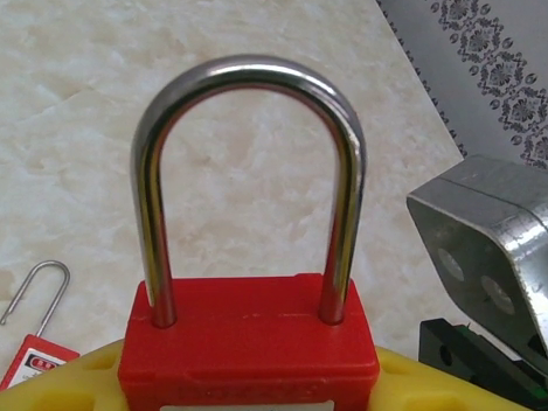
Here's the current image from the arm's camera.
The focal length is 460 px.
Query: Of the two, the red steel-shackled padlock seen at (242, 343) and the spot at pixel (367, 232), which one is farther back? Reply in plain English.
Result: Of the red steel-shackled padlock seen at (242, 343) and the spot at pixel (367, 232), the camera is farther from the spot at pixel (367, 232).
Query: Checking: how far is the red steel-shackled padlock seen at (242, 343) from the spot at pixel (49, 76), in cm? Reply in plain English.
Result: The segment joining the red steel-shackled padlock seen at (242, 343) and the spot at pixel (49, 76) has a length of 42.0 centimeters.
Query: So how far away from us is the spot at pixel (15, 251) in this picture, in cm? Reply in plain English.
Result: The camera is separated from the spot at pixel (15, 251) by 33.4 centimeters.
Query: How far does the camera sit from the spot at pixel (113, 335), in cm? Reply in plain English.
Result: Seen from the camera, the spot at pixel (113, 335) lies at a depth of 34.2 centimeters.
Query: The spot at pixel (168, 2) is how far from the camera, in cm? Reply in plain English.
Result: Along the camera's viewing axis, the spot at pixel (168, 2) is 52.0 centimeters out.
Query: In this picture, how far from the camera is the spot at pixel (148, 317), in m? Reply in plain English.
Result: The distance between the lens and the spot at pixel (148, 317) is 0.073 meters.
